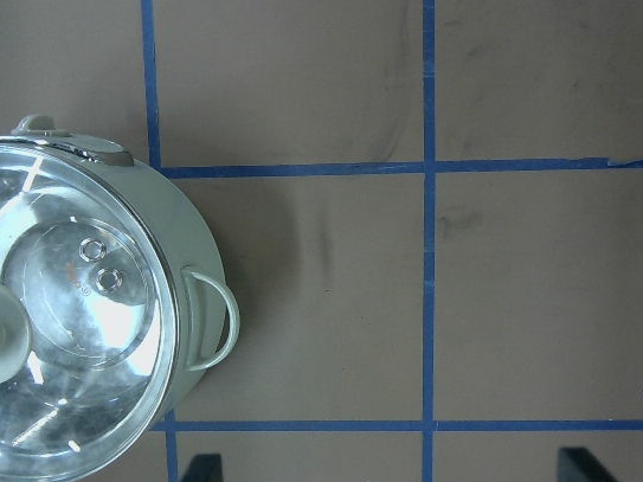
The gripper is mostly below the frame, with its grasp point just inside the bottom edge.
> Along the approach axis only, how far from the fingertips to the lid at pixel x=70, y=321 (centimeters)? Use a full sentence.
Ignoring sideways offset, the lid at pixel x=70, y=321 is ahead of the fingertips along the approach axis by 28.8cm.
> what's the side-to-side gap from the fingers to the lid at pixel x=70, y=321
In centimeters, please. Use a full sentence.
The left/right gap between the gripper fingers and the lid at pixel x=70, y=321 measures 23.8cm to the left.
